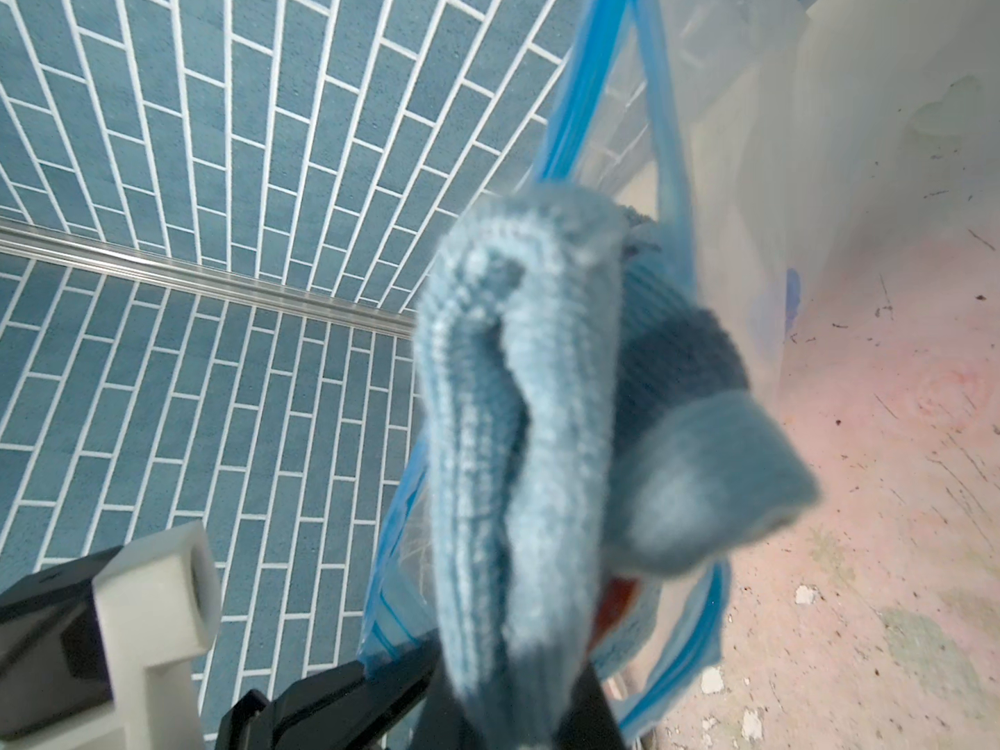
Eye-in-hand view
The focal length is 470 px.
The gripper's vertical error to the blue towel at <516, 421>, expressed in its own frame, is 49 millimetres up.
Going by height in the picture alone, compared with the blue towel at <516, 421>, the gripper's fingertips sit lower.
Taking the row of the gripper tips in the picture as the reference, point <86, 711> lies below it.
